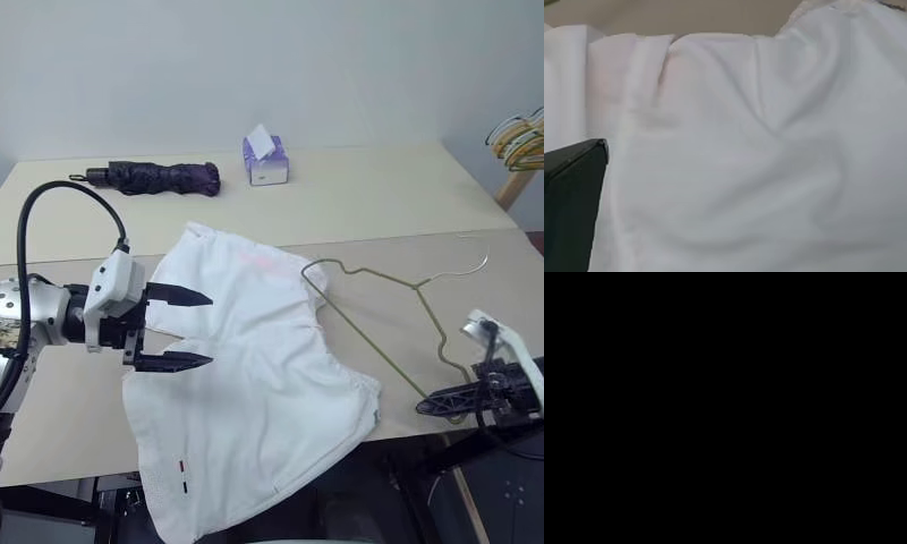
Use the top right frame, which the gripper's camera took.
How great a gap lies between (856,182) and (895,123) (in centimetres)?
4.1

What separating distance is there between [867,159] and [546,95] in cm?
16.9

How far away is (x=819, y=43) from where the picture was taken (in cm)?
30.2

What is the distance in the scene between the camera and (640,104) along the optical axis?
0.28m

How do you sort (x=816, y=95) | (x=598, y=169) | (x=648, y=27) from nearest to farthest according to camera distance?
(x=598, y=169)
(x=816, y=95)
(x=648, y=27)

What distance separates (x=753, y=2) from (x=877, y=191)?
174mm

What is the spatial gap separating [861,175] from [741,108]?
2.82 inches

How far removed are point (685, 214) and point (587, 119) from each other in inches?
3.10

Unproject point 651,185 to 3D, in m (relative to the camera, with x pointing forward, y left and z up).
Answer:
(0.246, 0.035, -0.023)

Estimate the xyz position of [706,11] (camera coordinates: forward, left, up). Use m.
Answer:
(0.359, 0.013, 0.084)

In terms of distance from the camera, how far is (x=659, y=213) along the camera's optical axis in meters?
0.24

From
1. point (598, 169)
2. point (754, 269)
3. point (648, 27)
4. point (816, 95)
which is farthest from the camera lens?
point (648, 27)

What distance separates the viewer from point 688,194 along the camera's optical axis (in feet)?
0.80

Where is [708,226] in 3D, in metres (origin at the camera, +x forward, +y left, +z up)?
(0.232, 0.008, -0.040)

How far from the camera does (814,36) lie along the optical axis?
0.30 m

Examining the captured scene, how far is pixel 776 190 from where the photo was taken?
0.808ft

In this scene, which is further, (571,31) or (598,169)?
(571,31)

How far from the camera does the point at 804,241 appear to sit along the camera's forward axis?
0.748ft

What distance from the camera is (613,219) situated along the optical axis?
0.24 metres

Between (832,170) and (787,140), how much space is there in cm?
2.8

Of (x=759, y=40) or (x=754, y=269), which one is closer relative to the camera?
(x=754, y=269)

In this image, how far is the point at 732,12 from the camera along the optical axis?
0.36 m

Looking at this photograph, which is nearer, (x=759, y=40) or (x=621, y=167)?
(x=621, y=167)
